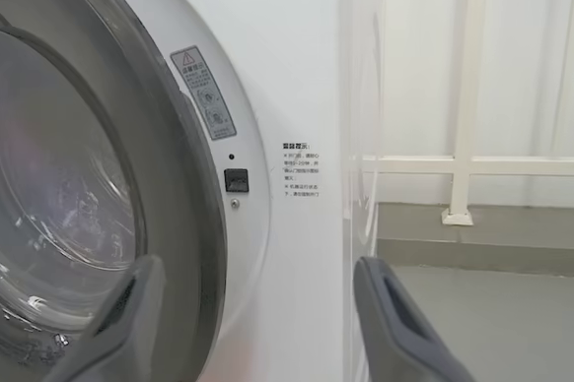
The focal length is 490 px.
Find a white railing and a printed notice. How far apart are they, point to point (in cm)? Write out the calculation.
White railing: at (464, 164), depth: about 123.4 cm
Printed notice: at (302, 159), depth: about 40.0 cm
Offset in the image plane: about 53.0 cm
Depth offset = 123.4 - 40.0 = 83.4 cm
Total distance = sqrt(offset in the image plane^2 + depth offset^2) = sqrt(53.0^2 + 83.4^2) = 98.8 cm
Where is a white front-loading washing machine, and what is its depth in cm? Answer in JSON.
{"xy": [87, 4], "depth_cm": 33.7}
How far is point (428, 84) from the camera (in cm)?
127.2
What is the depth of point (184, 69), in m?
0.421
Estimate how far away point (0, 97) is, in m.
0.509
